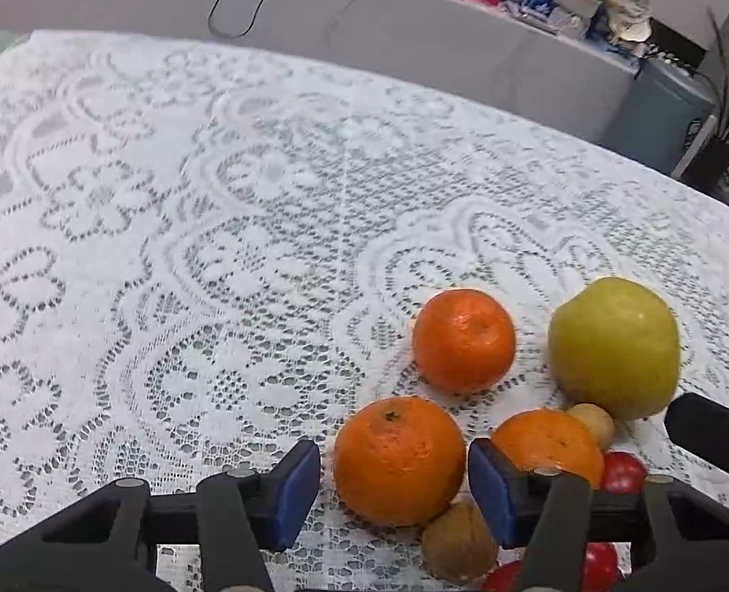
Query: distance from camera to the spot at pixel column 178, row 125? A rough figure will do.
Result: 0.31 m.
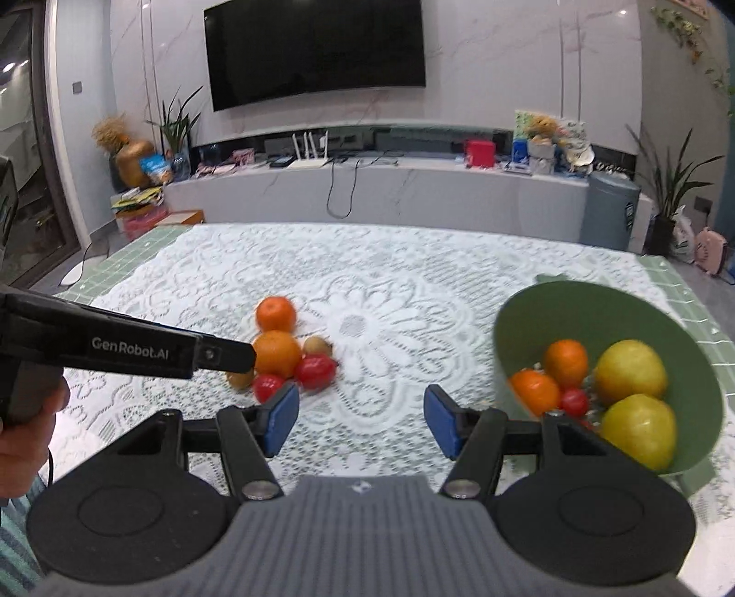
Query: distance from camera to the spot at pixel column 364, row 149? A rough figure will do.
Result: 1.75 m.
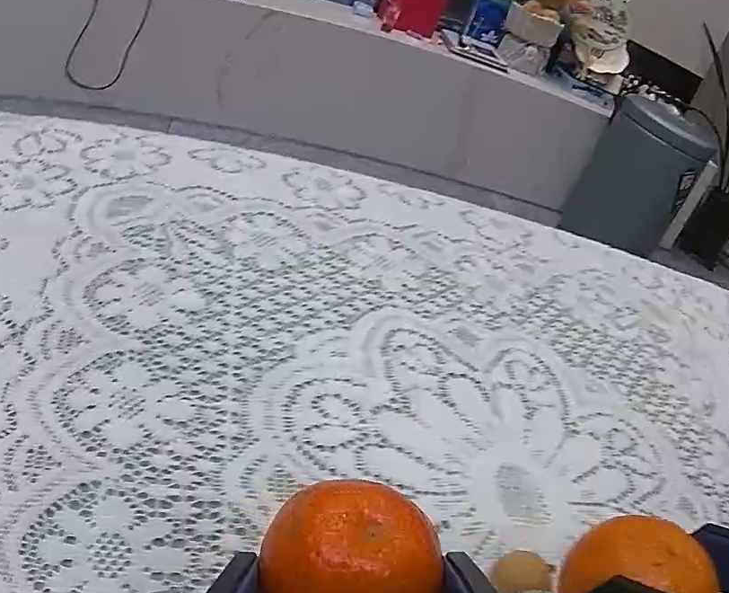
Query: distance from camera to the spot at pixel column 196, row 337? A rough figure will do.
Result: 0.31 m.
